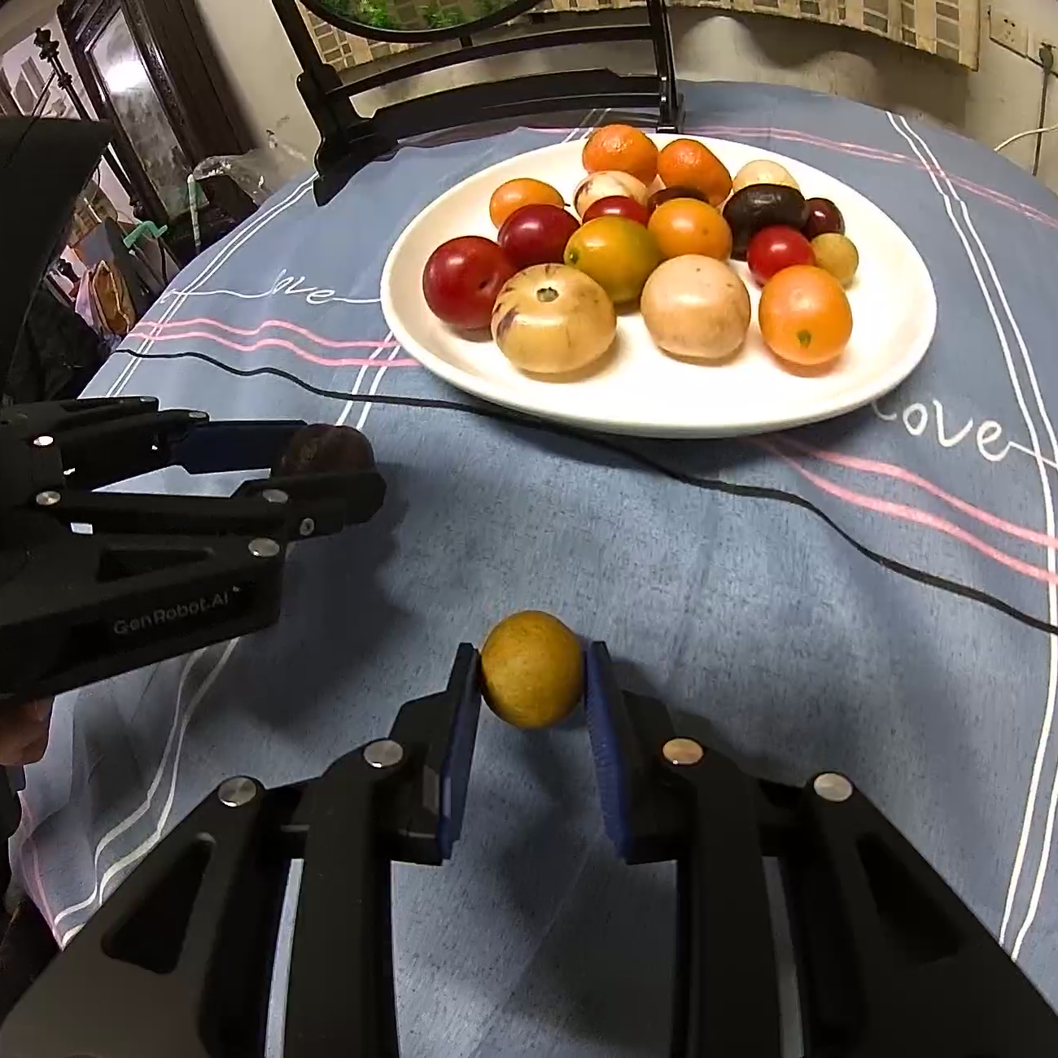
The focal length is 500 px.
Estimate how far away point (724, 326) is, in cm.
15.7
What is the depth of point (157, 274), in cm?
144.3
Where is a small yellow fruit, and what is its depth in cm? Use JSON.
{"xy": [531, 670], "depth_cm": 11.0}
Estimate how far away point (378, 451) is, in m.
0.197
